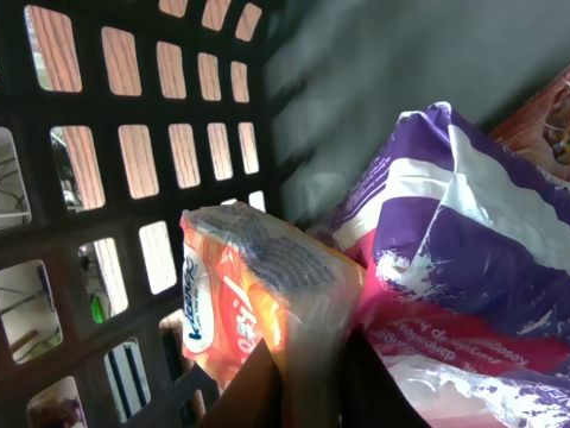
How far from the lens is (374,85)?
186mm

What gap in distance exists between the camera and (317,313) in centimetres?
7.7

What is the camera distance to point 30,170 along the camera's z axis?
10.8 cm

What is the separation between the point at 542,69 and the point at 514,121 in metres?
0.027

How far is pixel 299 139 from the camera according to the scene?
20.6 cm

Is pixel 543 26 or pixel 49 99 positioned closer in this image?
pixel 49 99

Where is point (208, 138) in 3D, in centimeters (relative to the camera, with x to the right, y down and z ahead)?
(-3.3, -3.3, 17.1)

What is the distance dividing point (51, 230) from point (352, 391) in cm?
9.3

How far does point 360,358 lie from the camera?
2.96 inches

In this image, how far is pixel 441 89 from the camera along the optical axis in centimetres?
17.4

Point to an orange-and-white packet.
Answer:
(244,291)

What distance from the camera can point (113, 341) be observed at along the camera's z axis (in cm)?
12.8

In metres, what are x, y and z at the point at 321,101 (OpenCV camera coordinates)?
(0.019, -0.058, 0.198)

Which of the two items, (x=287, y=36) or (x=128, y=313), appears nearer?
(x=128, y=313)

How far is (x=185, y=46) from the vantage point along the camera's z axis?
15.8cm

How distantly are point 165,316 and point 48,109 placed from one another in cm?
7.9

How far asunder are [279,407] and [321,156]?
0.489 feet

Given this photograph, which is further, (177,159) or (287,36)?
(287,36)
